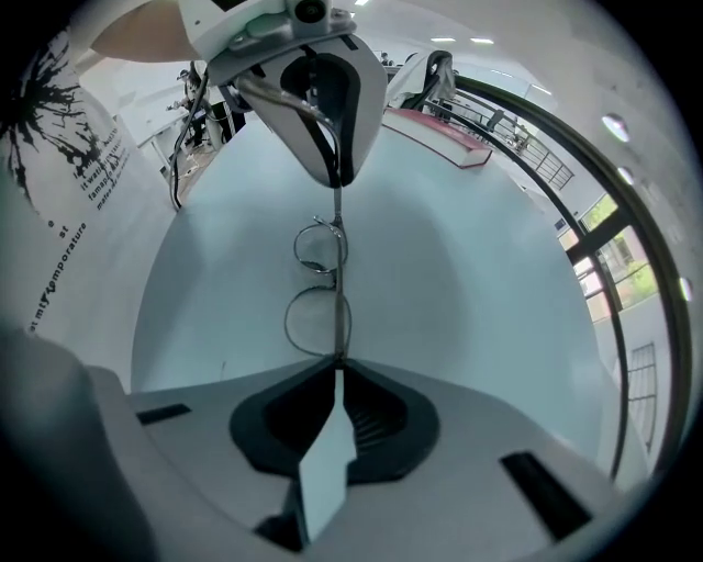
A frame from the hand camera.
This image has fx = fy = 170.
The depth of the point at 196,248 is 6.6 in.
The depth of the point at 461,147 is 10.3 in.
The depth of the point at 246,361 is 4.8 in.
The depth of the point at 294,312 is 5.7 in.
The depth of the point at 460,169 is 11.4 in.
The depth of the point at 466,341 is 5.4 in.
